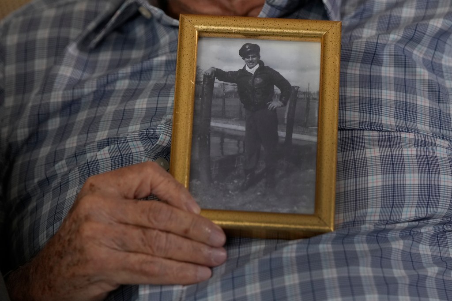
In this image, is the framed photograph at (258, 123) narrower than 8.8 cm? Yes or no?
No

In this image, is the gold picture frame at (323, 121) narrower than 20 cm? Yes or no?
Yes

